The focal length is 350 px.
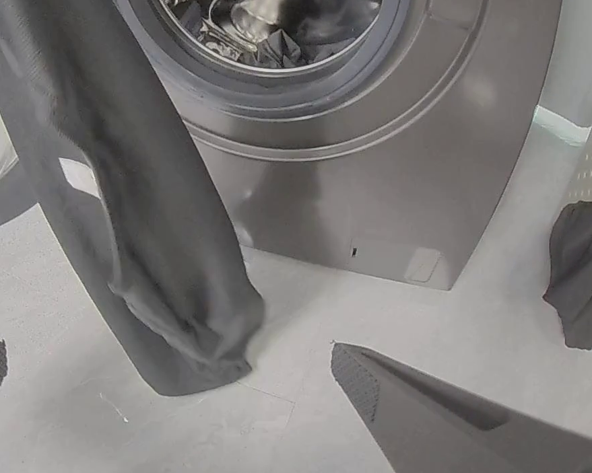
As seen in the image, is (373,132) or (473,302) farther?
(473,302)

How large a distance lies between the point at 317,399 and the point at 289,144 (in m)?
0.356

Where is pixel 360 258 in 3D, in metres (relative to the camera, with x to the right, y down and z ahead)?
(0.102, 0.035, 0.577)

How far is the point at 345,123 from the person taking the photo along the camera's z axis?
399 mm

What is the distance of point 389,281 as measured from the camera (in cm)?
62.3

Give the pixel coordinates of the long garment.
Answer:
(93, 126)

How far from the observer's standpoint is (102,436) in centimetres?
44.4

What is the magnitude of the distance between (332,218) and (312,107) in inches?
6.95

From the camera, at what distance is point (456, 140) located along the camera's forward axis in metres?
0.375

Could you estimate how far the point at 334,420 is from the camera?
1.604 feet

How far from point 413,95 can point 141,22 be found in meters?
0.325

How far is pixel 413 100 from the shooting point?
0.357 meters

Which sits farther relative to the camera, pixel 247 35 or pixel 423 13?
pixel 247 35

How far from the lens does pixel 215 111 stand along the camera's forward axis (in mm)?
430

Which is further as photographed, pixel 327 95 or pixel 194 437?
pixel 194 437

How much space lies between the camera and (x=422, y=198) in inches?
17.70

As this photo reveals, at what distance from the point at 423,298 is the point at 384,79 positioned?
14.95 inches

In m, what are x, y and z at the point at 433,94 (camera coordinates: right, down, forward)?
(0.144, -0.133, 0.343)
